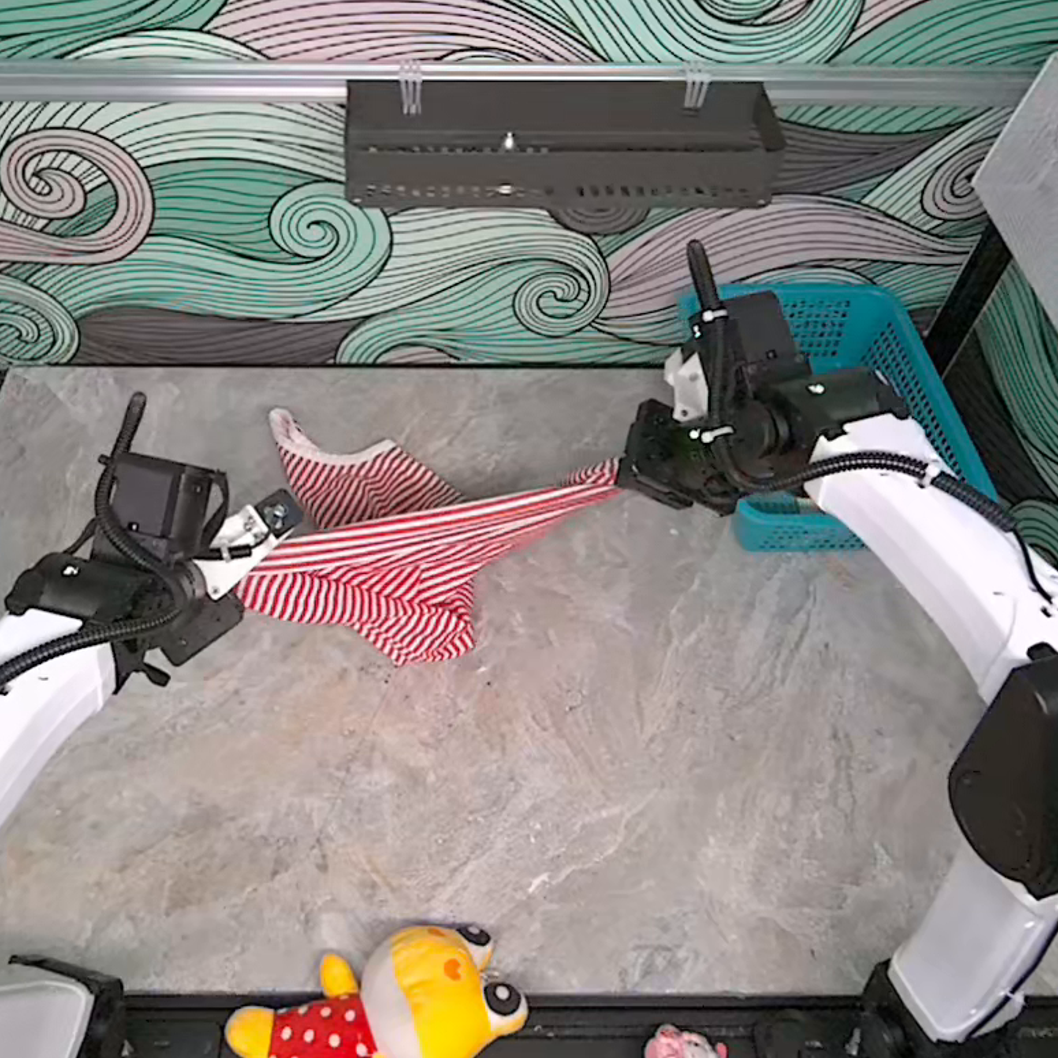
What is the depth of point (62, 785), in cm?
89.9
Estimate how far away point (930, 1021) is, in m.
0.630
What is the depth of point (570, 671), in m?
0.976
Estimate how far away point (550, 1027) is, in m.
0.782
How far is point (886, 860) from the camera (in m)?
0.854
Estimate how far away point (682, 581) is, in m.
1.037
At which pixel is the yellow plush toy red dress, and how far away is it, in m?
(425, 1004), 0.712 m
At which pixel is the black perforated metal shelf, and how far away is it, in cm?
(695, 140), 97.0 cm
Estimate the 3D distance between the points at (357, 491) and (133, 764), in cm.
36.1
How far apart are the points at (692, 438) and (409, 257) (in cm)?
50.8
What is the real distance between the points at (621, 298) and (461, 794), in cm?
62.0
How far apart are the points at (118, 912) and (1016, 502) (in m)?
1.015
